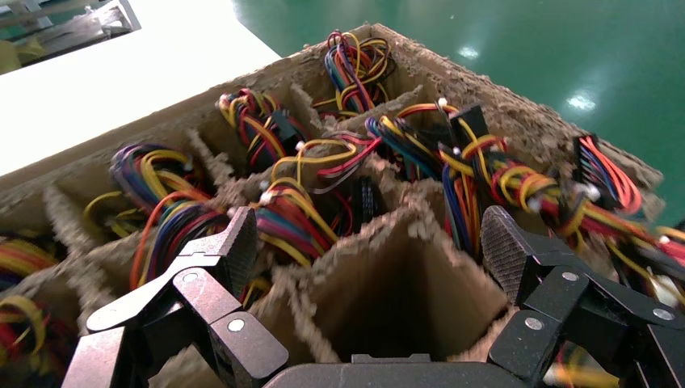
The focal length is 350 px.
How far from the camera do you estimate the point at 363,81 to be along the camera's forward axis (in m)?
0.31

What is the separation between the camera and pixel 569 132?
0.23 meters

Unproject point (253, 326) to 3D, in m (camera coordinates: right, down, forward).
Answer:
(-0.022, 0.030, 0.083)

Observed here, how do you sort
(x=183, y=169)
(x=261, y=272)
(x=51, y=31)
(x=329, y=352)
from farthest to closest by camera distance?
(x=51, y=31) → (x=183, y=169) → (x=261, y=272) → (x=329, y=352)

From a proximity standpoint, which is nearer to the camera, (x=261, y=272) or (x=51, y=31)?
(x=261, y=272)

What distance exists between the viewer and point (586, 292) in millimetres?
98

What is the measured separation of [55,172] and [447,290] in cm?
26.6

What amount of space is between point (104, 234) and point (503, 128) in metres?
0.29

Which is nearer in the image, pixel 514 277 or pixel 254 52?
pixel 514 277

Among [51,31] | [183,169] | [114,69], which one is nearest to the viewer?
[183,169]

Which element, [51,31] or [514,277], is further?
[51,31]

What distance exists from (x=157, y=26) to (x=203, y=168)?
871mm

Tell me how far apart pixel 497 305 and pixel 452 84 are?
17.6 cm

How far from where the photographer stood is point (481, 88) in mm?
263

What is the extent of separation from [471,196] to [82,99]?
0.84 meters

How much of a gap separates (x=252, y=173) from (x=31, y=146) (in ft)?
2.14

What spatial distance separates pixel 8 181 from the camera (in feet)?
0.74

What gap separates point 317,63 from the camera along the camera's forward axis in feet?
1.01

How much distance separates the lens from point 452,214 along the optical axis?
0.21 m

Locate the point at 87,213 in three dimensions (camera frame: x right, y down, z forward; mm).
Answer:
(-174, 11, 235)

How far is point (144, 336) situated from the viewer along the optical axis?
0.297 feet

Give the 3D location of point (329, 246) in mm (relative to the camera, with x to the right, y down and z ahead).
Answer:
(-9, 29, 208)

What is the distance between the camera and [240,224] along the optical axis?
5.23 inches
